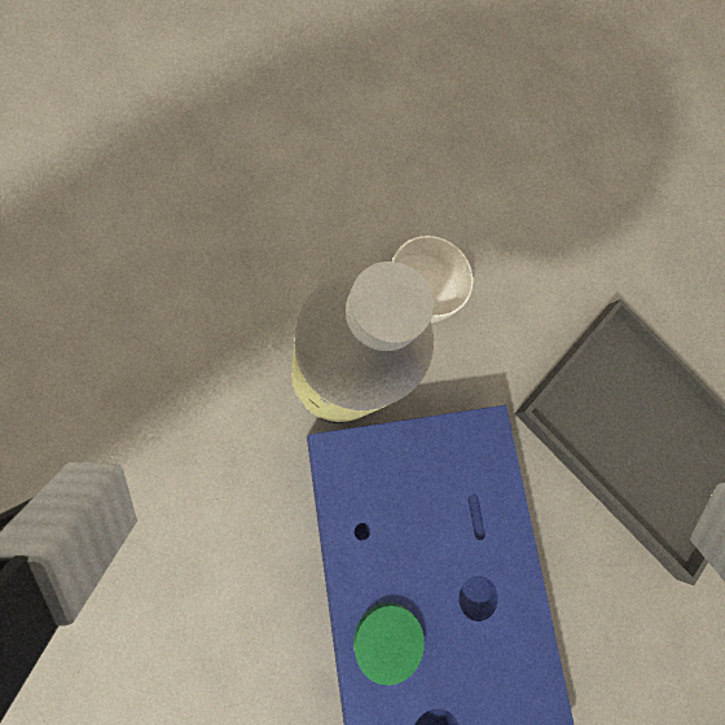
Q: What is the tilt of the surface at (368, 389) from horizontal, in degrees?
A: about 59°
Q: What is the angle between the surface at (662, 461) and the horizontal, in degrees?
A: about 0°
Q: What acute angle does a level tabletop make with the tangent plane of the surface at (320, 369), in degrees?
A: about 59°
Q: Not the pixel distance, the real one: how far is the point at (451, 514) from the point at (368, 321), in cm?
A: about 17cm
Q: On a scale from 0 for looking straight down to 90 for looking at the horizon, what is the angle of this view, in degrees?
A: about 16°
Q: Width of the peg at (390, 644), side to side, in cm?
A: about 4cm
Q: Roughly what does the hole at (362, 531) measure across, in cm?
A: about 1cm
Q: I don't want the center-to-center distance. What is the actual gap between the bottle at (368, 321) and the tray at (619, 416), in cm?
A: about 10cm
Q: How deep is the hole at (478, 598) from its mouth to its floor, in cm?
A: about 1cm
